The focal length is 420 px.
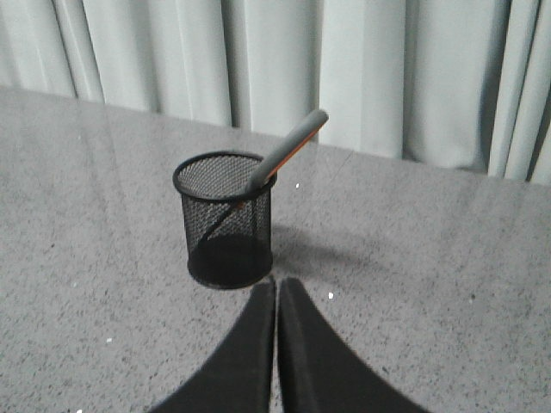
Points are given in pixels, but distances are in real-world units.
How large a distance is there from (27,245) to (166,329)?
0.645 feet

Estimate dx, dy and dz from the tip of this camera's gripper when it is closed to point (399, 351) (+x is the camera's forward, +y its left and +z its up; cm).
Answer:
(20.7, -9.2, -8.6)

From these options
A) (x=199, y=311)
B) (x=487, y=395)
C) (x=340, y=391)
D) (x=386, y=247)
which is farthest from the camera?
(x=386, y=247)

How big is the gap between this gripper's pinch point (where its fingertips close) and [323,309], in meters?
0.255

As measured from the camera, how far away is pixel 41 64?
0.811 metres

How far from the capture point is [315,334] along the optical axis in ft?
0.274

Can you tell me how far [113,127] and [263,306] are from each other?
0.681m

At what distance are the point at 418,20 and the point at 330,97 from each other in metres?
0.153

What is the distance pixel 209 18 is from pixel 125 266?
0.408 metres

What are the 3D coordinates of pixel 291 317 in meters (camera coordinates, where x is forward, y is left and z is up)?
(0.090, -0.003, -0.026)

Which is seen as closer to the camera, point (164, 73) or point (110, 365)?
point (110, 365)

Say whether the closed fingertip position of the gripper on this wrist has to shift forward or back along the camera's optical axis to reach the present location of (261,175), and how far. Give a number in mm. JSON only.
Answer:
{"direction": "forward", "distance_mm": 224}

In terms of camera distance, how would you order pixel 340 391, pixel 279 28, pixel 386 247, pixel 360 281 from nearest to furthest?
pixel 340 391
pixel 360 281
pixel 386 247
pixel 279 28

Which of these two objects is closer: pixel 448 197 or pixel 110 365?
pixel 110 365

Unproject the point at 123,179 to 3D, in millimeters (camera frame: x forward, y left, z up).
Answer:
(557, 204, 24)

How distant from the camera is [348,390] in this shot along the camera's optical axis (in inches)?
2.56

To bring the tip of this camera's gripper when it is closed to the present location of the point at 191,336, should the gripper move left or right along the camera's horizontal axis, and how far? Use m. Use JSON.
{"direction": "left", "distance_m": 0.070}

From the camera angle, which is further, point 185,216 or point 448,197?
point 448,197

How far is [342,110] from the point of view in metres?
0.624

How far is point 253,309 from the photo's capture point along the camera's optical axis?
9.4 centimetres

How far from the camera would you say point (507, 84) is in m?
0.516

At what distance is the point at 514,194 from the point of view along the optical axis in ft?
1.736

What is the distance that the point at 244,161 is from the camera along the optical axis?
0.394 metres

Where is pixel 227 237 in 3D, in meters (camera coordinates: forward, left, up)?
(0.355, 0.043, -0.033)

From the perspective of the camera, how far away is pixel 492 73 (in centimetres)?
53.9

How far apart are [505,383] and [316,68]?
1.587 ft

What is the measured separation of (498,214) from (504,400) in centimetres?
25.5
